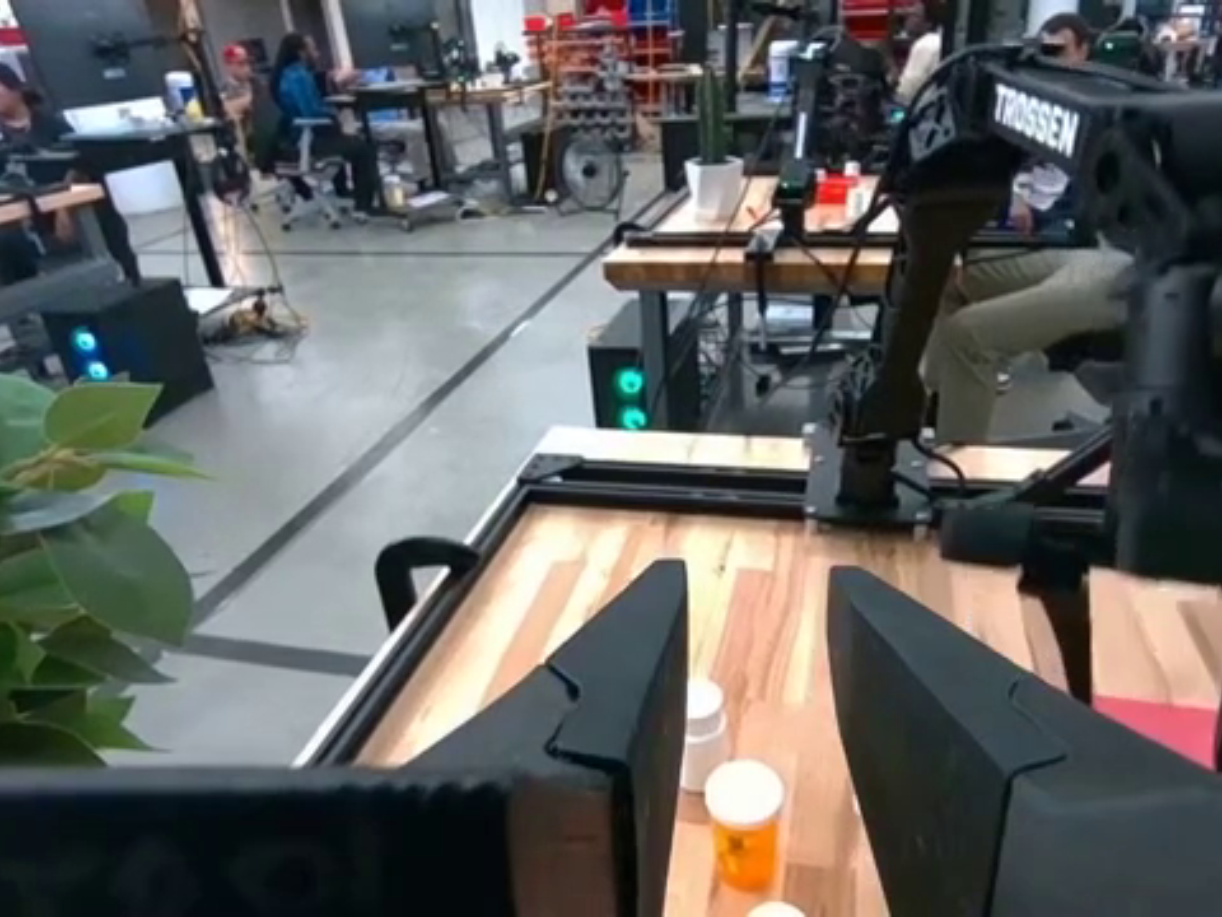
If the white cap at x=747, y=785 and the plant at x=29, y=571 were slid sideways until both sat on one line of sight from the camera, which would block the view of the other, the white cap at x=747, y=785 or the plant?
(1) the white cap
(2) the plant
(2) the plant
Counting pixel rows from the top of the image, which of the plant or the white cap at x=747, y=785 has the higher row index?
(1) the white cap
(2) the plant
(1) the white cap
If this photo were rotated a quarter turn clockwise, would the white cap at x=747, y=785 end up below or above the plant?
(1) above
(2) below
(2) below
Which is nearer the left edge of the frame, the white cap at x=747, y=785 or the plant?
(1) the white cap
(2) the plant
(2) the plant
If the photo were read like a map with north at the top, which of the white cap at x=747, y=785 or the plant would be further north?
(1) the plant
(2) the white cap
(1) the plant
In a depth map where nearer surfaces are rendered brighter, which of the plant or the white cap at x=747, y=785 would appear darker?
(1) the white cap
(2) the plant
(1) the white cap
